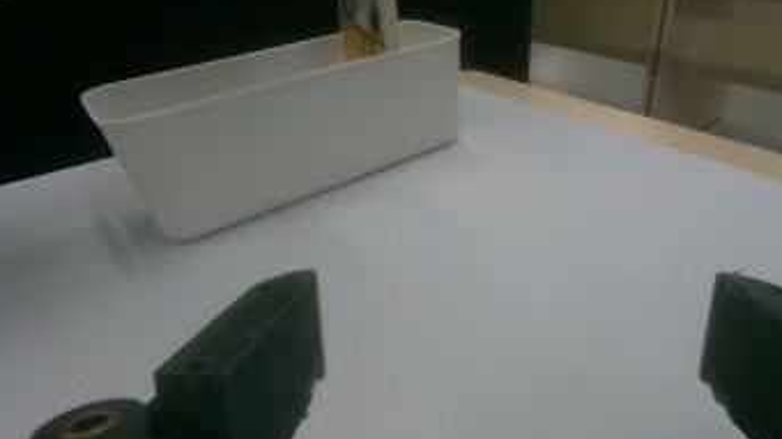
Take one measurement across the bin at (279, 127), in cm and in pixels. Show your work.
True size ≈ 26.4 cm
Opposite edges: (127, 172), (458, 40)
Apparent size = √((458 - 127)² + (172 - 40)²) = 356 px
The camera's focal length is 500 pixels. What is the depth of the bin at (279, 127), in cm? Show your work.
Depth = focal length · true size / apparent size = 500 · 26.4 / 356 = 37.1 cm
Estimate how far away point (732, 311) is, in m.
0.091
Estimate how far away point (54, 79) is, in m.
0.547
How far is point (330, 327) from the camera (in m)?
0.281
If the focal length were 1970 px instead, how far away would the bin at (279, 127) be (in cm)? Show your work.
Depth = focal length · true size / apparent size = 1970 · 26.4 / 356 = 146.1 cm
